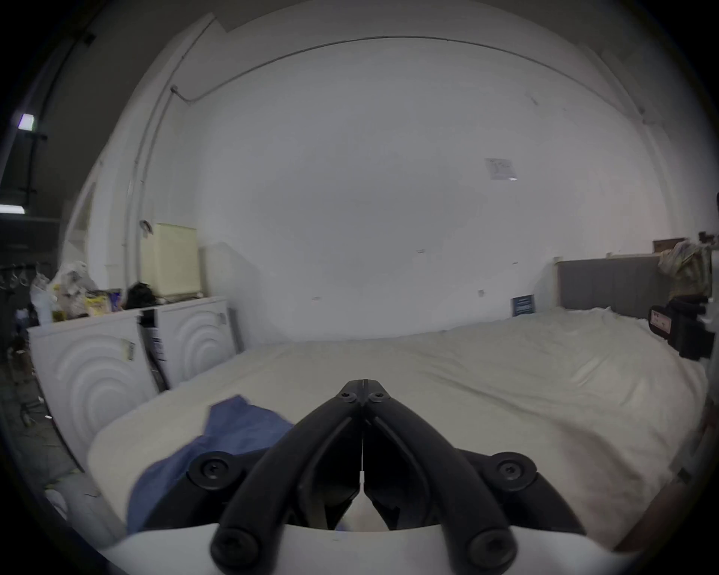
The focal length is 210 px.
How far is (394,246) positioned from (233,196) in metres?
1.189

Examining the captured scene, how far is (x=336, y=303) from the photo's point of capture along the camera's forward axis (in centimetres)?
124.4

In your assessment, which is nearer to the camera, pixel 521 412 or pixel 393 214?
pixel 521 412

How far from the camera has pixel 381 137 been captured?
1.147m

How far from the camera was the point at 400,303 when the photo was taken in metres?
1.199

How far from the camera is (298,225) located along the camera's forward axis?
1.241 m

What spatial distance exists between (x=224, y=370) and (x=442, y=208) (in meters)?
1.428

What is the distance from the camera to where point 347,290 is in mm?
1232

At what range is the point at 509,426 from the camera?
1.014ft

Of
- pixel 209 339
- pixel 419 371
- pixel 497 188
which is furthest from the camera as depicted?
pixel 497 188

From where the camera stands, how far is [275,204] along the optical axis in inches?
49.15

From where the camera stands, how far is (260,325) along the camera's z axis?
1318 mm

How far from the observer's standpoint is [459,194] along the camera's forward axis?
1128 mm

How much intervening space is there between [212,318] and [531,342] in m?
1.586

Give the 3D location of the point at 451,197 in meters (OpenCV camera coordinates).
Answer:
(0.549, -0.544, 1.135)

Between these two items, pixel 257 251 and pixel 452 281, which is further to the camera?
pixel 257 251

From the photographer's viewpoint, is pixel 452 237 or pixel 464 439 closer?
pixel 464 439

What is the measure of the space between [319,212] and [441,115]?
1.111m

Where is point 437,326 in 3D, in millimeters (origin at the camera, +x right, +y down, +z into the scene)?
(449, 221, 1180)

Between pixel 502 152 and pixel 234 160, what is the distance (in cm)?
195.9

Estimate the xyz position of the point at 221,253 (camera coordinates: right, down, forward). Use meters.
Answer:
(-0.996, -0.250, 1.323)

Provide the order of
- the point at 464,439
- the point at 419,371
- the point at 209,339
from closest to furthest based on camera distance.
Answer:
1. the point at 464,439
2. the point at 419,371
3. the point at 209,339

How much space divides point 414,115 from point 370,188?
26.40 inches
